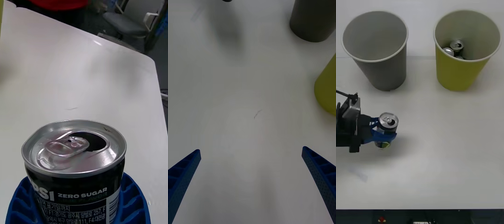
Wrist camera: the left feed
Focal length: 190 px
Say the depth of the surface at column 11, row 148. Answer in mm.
About 314 mm.
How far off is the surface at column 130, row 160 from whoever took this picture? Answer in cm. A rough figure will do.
About 37 cm.
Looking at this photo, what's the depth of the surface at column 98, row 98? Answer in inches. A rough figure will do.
About 19 in.
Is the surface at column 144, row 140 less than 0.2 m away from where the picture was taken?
No.
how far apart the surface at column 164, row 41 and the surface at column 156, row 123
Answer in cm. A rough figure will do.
About 380 cm.
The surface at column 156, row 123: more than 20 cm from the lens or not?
Yes.
